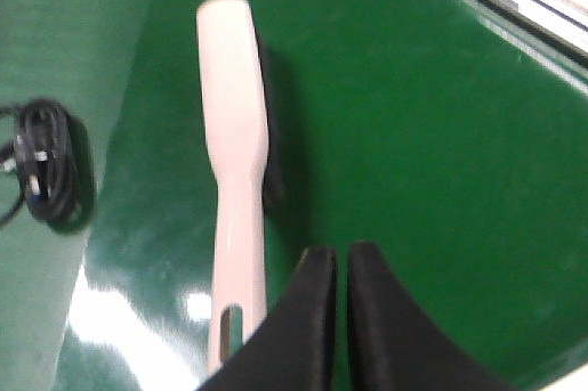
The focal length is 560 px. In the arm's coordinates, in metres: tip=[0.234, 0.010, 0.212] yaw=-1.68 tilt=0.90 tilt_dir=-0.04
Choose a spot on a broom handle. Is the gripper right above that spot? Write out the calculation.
Broom handle: at (239, 267)
Where the gripper would land: (336, 285)
Offset right in the picture ≈ -0.053 m
Offset up in the picture ≈ 0.047 m
Picture right, in the arm's axes = (cos(yaw), sin(yaw)) = (cos(-1.68), sin(-1.68)) = (-0.109, -0.994)
Picture up, in the arm's axes = (-sin(yaw), cos(yaw)) = (0.994, -0.109)
Move = offset right * picture right + offset up * picture up = -0.053 * (-0.109, -0.994) + 0.047 * (0.994, -0.109) = (0.052, 0.048) m
Target = tip + move = (0.234, 0.010) + (0.052, 0.048) = (0.286, 0.058) m
Distance to move = sqrt(0.052^2 + 0.048^2) = 0.071 m
Lined up (within 0.02 m)? 0.071 >= 0.02, so no
